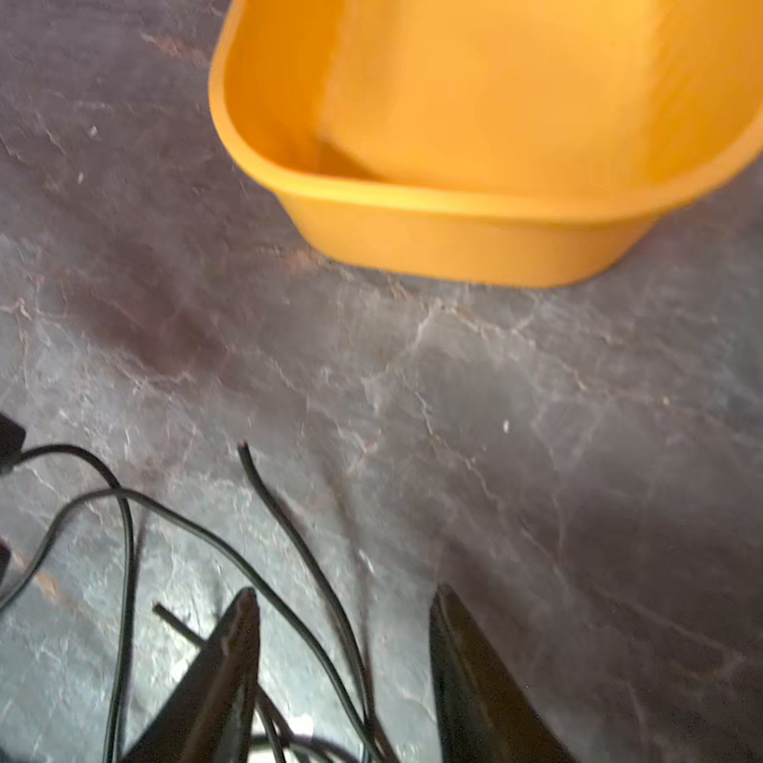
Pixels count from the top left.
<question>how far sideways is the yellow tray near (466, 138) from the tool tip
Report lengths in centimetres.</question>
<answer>6.0 cm to the right to line up with the yellow tray near (466, 138).</answer>
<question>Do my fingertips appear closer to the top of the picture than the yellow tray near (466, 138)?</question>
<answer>No.</answer>
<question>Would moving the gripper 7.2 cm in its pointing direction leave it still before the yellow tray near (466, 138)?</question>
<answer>yes</answer>
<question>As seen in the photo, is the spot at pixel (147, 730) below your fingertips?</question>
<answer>Yes.</answer>
